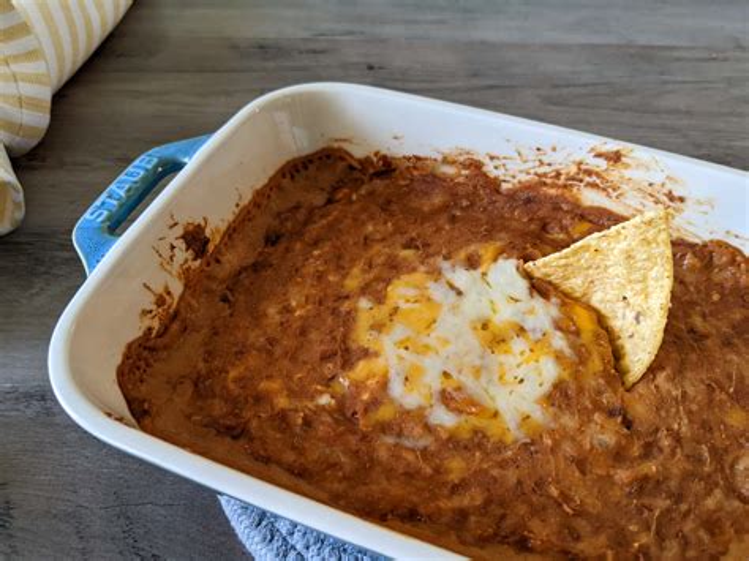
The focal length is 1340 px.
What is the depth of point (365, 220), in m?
0.683
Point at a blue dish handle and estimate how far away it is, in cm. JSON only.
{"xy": [128, 198], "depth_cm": 63.0}
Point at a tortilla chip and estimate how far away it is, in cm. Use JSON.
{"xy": [620, 285], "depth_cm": 61.1}
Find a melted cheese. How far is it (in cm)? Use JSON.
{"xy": [466, 348], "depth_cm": 60.4}
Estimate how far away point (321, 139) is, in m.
0.706
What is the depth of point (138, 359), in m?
0.608
